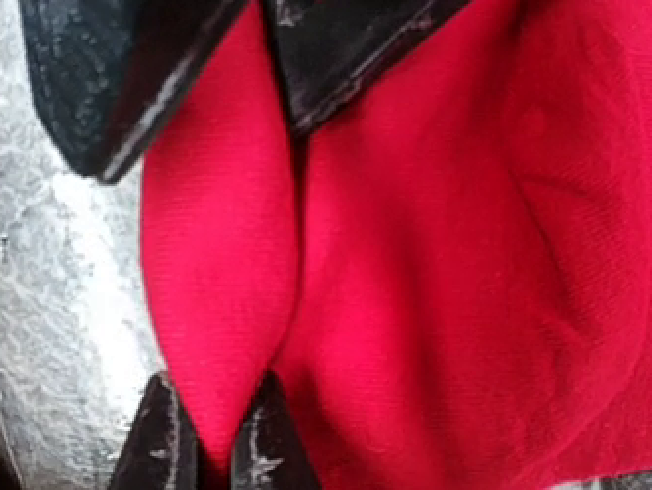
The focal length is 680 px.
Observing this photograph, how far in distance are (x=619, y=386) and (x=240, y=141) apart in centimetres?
6.2

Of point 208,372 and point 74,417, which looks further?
point 74,417

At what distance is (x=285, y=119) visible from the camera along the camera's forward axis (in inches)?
3.29

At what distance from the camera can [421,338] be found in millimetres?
90

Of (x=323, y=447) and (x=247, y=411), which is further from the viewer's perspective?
(x=323, y=447)

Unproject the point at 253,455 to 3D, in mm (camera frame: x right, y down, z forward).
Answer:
(-6, 20, 63)

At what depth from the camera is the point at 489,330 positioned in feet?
0.293

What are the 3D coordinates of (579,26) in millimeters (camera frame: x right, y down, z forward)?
(37, -29, 88)

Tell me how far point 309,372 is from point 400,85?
1.59 inches

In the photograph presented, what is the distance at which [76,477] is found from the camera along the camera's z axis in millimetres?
96

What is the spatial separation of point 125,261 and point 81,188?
0.013m

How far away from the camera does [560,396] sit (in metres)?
0.088

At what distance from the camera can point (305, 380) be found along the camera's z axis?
9.0 cm

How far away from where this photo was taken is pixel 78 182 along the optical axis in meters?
0.095

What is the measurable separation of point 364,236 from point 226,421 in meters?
0.031

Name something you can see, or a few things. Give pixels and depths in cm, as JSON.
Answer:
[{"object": "socks", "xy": [542, 226], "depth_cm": 8.9}]

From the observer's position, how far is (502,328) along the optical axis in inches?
3.51
